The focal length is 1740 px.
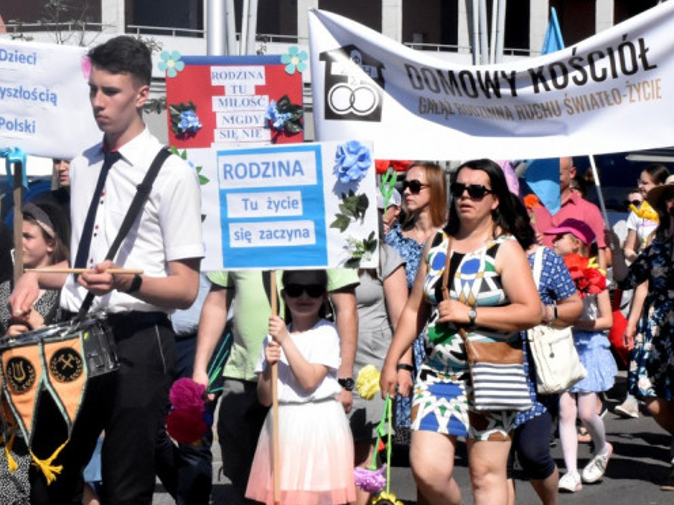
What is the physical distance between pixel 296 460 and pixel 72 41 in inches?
1118

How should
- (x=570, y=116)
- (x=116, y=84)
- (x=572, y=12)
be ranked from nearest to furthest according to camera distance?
(x=116, y=84)
(x=570, y=116)
(x=572, y=12)

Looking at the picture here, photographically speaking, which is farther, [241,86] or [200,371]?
[241,86]

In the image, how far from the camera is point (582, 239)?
11166 millimetres

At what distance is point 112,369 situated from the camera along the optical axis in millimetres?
5611

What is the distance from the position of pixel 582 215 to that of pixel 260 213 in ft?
17.4

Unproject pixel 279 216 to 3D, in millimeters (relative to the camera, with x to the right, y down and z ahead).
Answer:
(-234, -146, 7066)

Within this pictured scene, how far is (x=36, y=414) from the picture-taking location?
560 cm

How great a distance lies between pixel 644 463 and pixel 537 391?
284 cm

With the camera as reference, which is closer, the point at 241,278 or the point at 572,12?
the point at 241,278

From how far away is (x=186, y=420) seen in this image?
7.46 m

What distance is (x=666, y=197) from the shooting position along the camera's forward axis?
34.3 feet

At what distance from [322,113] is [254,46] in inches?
1091

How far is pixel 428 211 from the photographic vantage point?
8963 millimetres

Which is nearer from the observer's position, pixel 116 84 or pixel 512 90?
pixel 116 84

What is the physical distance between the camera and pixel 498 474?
24.6 feet

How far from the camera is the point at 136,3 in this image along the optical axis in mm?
41952

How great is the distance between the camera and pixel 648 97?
30.3 ft

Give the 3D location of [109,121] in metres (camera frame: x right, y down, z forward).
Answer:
(-0.75, -0.43, 5.73)

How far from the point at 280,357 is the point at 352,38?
2.77 m

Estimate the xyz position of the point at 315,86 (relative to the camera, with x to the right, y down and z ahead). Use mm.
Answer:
(-112, -880, 9231)

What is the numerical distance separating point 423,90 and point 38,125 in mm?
2062

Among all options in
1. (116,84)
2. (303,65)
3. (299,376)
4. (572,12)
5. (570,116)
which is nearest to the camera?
(116,84)
